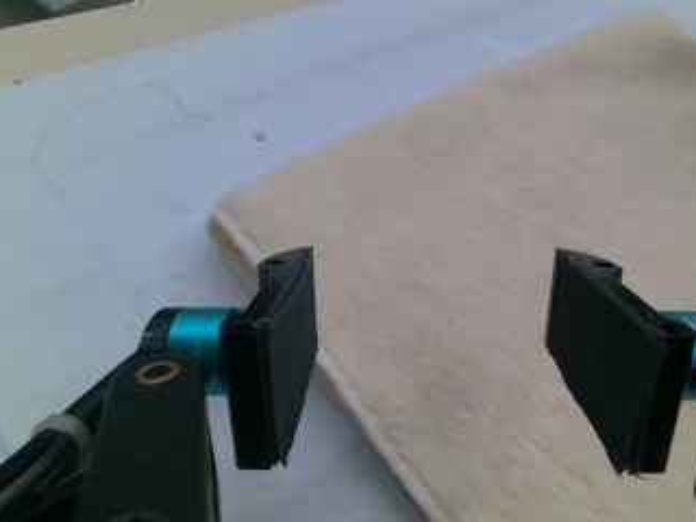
Query: How far into the scene is the spot at (179, 346), counting from the camera? Roughly is fine. Write numbers in words.
Result: Three inches
Query: How far into the scene is the spot at (207, 144), counting from the camera? Roughly is fine. Write numbers in words.
Result: Nine inches
Query: How far into the scene is the spot at (468, 88), counting from the camera? Roughly is fine. Write numbers in words.
Result: Eleven inches
Query: How far into the scene is the spot at (338, 114), counting from the camera? Roughly is fine. Write numbers in words.
Result: Ten inches
Query: How far into the scene is the spot at (11, 379), counting from the camera? Roughly is fine. Write numbers in words.
Result: Seven inches
